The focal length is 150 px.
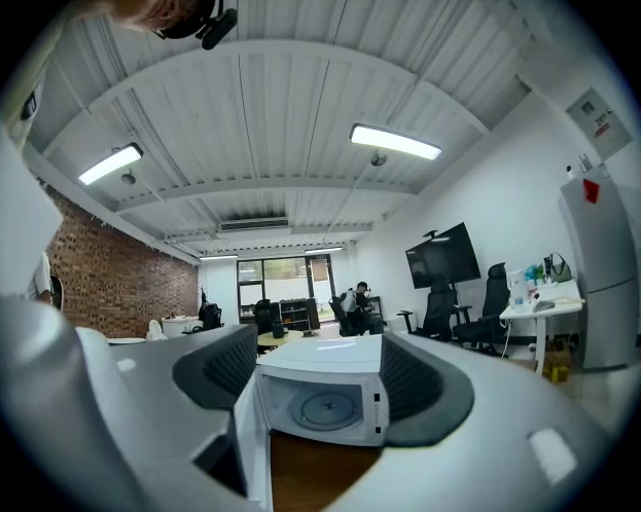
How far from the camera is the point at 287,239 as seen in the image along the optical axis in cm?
432.2

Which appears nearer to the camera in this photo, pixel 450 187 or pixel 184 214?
pixel 450 187

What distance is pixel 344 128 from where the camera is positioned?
148.0 centimetres

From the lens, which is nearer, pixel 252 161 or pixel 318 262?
pixel 252 161

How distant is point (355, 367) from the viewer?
1.099ft

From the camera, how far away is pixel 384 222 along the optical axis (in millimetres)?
3841

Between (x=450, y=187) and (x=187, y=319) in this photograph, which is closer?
(x=450, y=187)

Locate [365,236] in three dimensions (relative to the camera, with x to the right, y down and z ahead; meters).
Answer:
(1.427, -0.595, 4.746)

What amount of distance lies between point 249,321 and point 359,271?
354.7 centimetres

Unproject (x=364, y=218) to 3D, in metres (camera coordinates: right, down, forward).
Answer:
(1.168, -0.986, 3.924)

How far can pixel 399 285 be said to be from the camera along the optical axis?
10.904 ft

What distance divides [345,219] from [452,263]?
2646mm

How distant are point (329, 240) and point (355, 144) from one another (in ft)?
10.383

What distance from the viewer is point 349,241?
4994 mm

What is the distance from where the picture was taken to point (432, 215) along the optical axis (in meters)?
2.389

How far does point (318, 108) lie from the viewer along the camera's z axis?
1217 mm

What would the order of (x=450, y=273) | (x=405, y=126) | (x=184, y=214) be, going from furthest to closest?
1. (x=184, y=214)
2. (x=450, y=273)
3. (x=405, y=126)

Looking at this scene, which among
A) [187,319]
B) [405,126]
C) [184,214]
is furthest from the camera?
[187,319]

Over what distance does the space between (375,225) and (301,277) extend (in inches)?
102.99

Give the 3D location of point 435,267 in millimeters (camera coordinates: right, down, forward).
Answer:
(1685, 189, 1971)

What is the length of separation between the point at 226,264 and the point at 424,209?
523.1 centimetres

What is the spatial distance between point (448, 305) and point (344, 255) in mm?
3542

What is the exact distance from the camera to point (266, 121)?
1.273 m
